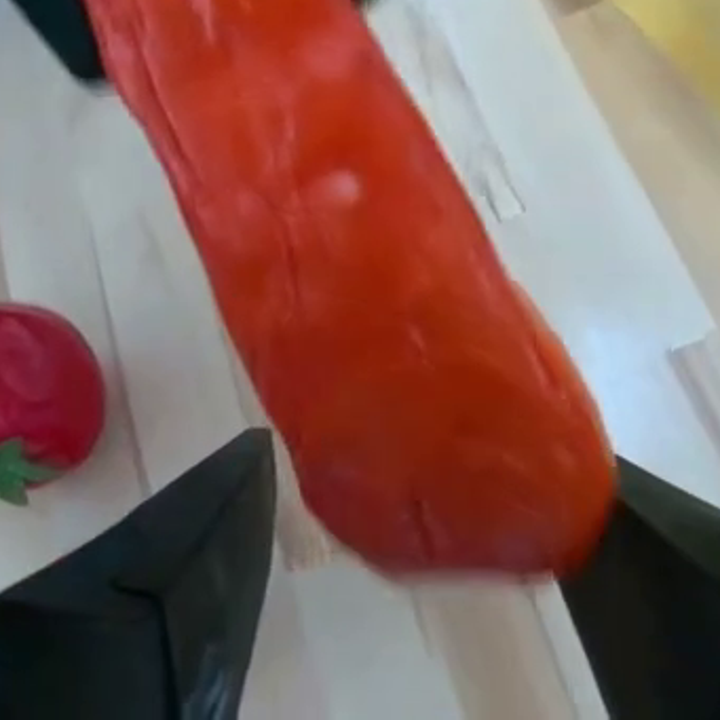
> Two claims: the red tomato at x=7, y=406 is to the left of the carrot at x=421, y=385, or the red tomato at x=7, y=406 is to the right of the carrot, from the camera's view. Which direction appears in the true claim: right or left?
Left
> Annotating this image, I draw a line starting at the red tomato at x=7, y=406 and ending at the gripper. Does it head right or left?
Right
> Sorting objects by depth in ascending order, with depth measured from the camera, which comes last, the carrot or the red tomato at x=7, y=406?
The red tomato
